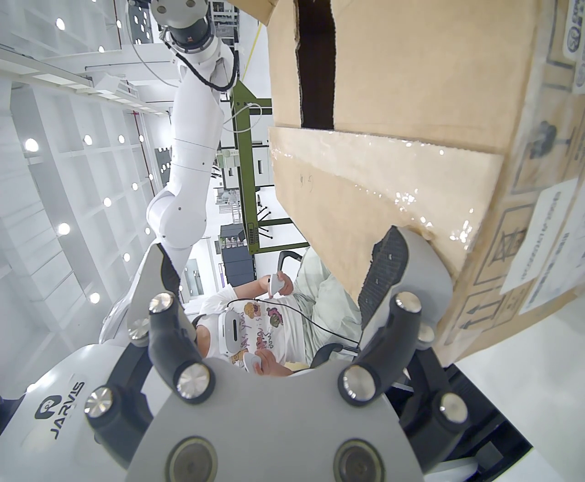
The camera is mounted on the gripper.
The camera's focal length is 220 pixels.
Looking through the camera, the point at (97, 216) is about 460.1 cm away.
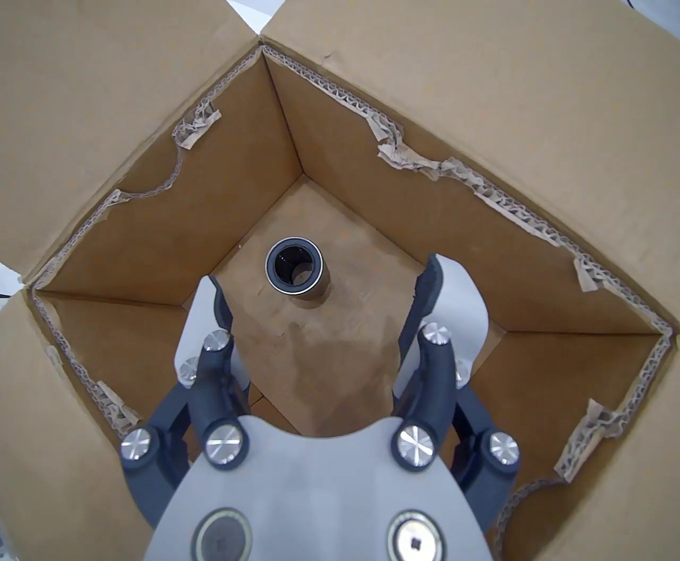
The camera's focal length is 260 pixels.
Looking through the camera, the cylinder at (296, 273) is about 27.6 cm away.
